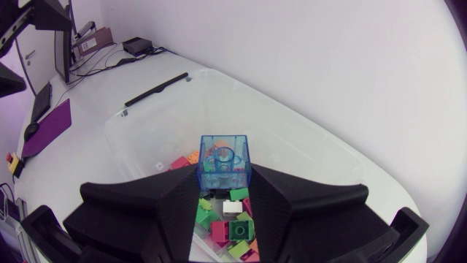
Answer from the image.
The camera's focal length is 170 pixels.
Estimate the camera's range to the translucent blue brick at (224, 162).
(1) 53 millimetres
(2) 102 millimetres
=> 2
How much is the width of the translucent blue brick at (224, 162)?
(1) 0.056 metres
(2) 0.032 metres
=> 2
